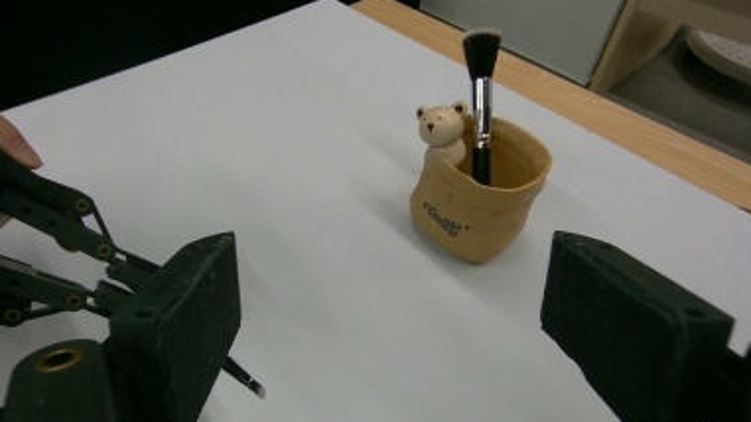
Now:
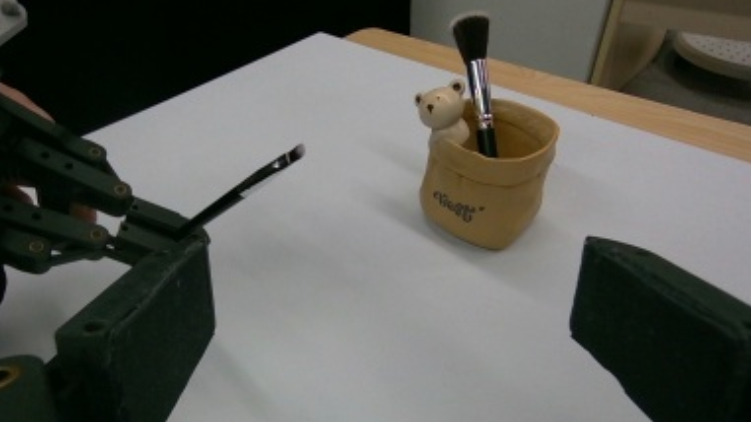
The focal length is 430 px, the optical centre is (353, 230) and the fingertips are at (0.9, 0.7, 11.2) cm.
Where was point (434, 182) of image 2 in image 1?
[425, 194]
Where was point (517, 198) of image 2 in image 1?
[502, 222]
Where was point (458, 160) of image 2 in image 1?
[450, 180]
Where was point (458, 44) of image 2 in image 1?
[466, 56]
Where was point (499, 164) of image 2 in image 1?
[489, 192]
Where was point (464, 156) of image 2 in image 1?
[456, 178]
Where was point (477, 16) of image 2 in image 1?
[489, 34]
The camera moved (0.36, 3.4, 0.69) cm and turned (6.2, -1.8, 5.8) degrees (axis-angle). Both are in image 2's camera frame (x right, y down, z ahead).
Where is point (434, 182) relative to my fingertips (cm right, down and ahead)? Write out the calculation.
In image 1: (425, 194)
Lens distortion: small
Corrected for the turn = (425, 194) rotated by (-6.2, 1.8, -5.8) degrees = (437, 233)
Shift in y = 233 - 182 = 51 px
Pixels from centre = 233 - 230 = 3 px
Depth = (focal length * move down - pixels from centre * move ahead) / shift = (430 * 3.4 - 3 * 0.69) / 51 = (1462 - 2.07) / 51 = 1459.93 / 51 = 28.6 cm
Right of the camera = (x - centre x) * depth / focal length = (434 - 353) * 28.6 / 430 = 5.4 cm
Down from the camera = (y - centre y) * depth / focal length = (182 - 230) * 28.6 / 430 = -3.2 cm
Offset = (right, down, depth) - fingertips = (5.4, -3.2, 28.6) - (0.9, 0.7, 11.2) = (4.5, -3.9, 17.4) cm
Would closing now pinch that exact spot? no
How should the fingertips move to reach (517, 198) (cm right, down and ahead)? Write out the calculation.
In image 1: (502, 222)
Lens distortion: small
Corrected for the turn = (502, 222) rotated by (-6.2, 1.8, -5.8) degrees = (518, 253)
Shift in y = 253 - 198 = 55 px
Pixels from centre = 253 - 230 = 23 px
Depth = (focal length * move down - pixels from centre * move ahead) / shift = (430 * 3.4 - 23 * 0.69) / 55 = (1462 - 15.87) / 55 = 1446.13 / 55 = 26.3 cm
Right of the camera = (x - centre x) * depth / focal length = (517 - 353) * 26.3 / 430 = 10.0 cm
Down from the camera = (y - centre y) * depth / focal length = (198 - 230) * 26.3 / 430 = -2.0 cm
Offset = (right, down, depth) - fingertips = (10.0, -2.0, 26.3) - (0.9, 0.7, 11.2) = (9.1, -2.7, 15.1) cm
Would closing now pinch that exact spot? no
